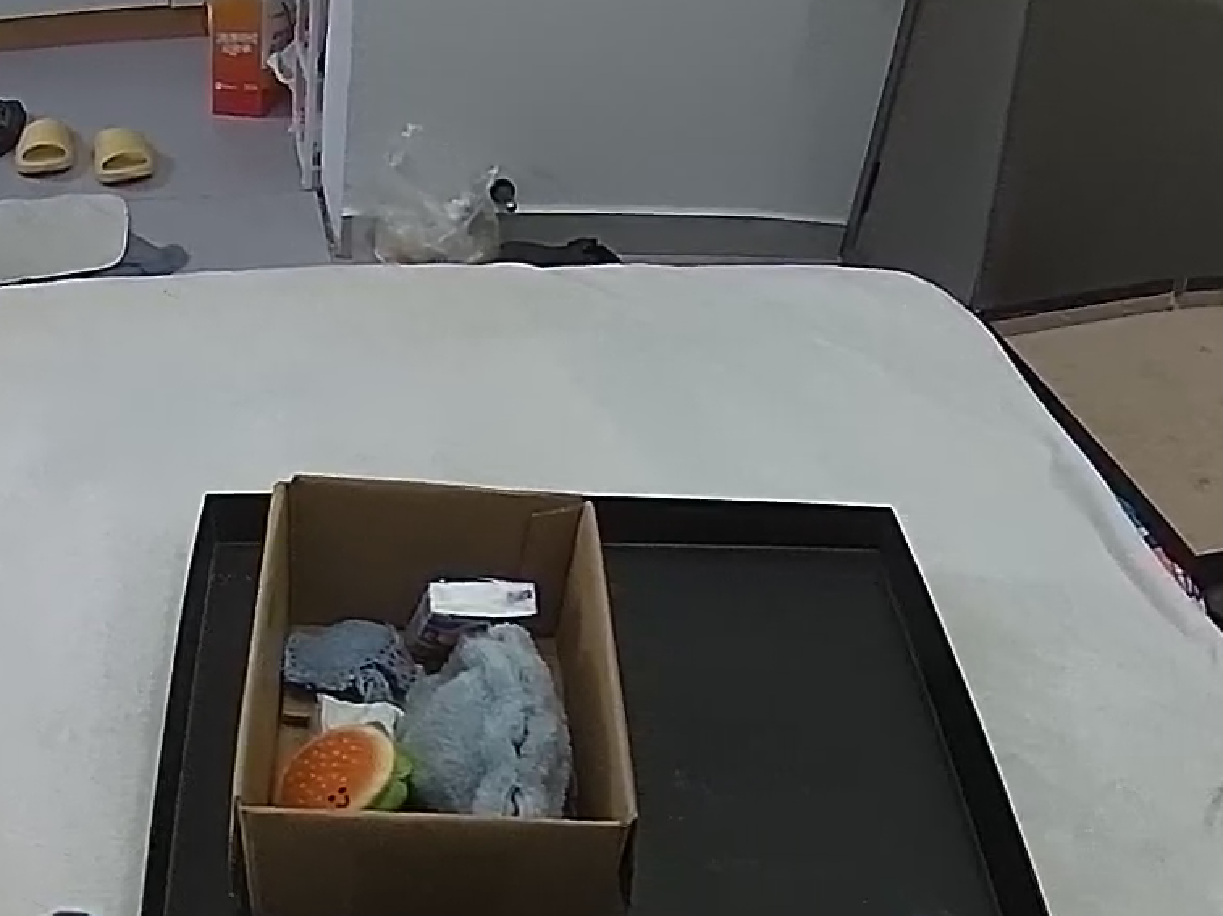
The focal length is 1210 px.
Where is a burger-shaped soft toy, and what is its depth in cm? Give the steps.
Pixel: (353, 768)
Endpoints: (285, 768), (409, 768)
Size in the image = 409 − 285 = 124 px
Physical size ≈ 5.5 cm
Distance = focal length × physical size ÷ size in the image = 1210 × 5.5 ÷ 124 = 53.7 cm
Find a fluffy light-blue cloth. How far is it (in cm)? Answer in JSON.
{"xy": [487, 745], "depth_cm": 48.0}
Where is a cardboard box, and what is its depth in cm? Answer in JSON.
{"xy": [353, 548], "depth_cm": 57.2}
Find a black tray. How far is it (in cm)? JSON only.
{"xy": [819, 789], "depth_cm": 58.9}
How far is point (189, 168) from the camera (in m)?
2.027
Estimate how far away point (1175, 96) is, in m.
0.977
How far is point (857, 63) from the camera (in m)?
1.768
